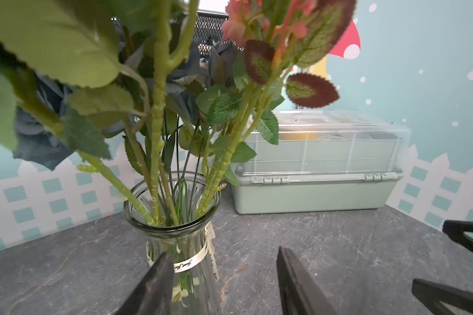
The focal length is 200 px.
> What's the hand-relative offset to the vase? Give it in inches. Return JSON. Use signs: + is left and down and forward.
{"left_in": 0.9, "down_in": 7.3, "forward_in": 2.8}
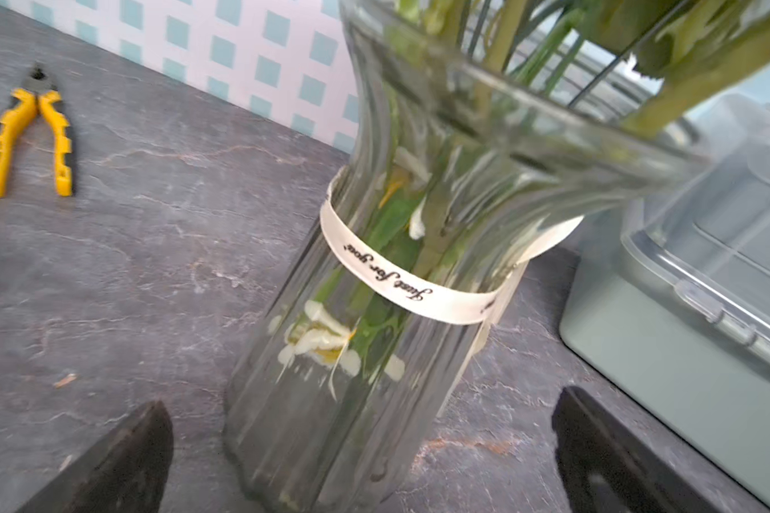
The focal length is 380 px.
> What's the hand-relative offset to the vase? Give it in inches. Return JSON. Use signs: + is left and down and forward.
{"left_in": 0.9, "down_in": 2.6, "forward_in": 1.6}
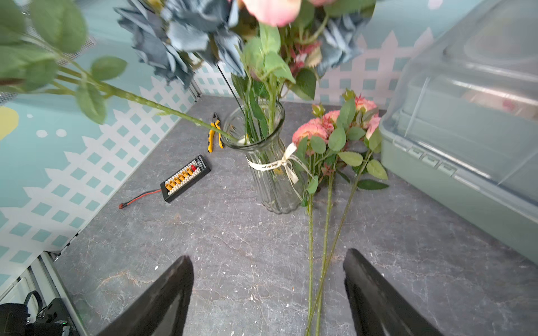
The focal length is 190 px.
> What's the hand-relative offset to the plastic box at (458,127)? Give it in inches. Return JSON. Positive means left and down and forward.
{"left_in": -9.6, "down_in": -0.7, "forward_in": 6.7}
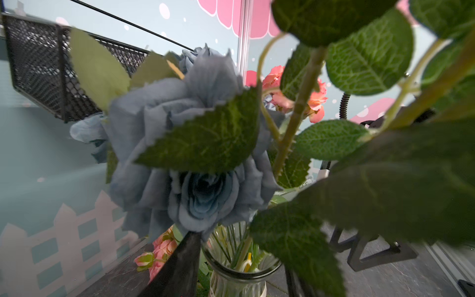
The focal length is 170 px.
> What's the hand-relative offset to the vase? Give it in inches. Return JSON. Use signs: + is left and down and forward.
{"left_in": 0.1, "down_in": 3.7, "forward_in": 0.9}
